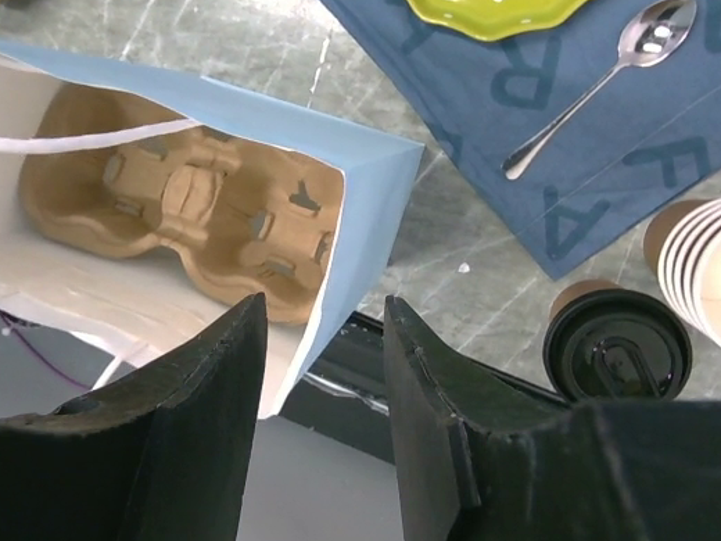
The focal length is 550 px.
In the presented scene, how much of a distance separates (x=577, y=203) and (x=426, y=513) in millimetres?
394

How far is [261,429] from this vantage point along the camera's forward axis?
54.0 centimetres

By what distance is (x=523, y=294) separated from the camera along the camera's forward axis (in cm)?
45.8

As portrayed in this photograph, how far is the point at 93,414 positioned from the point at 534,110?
1.355ft

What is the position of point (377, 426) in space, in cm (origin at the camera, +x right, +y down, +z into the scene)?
(1.6, 14.3, 51.1)

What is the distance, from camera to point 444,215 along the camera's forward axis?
1.500ft

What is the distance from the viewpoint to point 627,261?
1.427 ft

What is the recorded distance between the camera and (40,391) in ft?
1.949

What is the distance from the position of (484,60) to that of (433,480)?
40.4 cm

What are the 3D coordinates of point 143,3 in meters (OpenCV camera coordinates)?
(-0.196, -0.241, 0.471)

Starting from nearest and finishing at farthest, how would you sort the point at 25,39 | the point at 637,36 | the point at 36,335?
the point at 637,36 → the point at 25,39 → the point at 36,335

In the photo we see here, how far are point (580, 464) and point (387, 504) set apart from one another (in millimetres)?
535

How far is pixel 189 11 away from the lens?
1.522ft

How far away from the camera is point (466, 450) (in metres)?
0.051

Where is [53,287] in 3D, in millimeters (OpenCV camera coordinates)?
(-162, 9, 282)

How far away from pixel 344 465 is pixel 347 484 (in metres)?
0.020

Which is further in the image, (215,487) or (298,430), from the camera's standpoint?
(298,430)

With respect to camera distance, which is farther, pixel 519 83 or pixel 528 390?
pixel 528 390

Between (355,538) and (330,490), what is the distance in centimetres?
5.5

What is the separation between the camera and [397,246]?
0.472 meters

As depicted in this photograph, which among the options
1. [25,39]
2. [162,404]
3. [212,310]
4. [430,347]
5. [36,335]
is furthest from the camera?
[36,335]

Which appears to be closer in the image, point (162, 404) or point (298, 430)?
point (162, 404)

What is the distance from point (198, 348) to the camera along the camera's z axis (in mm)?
105
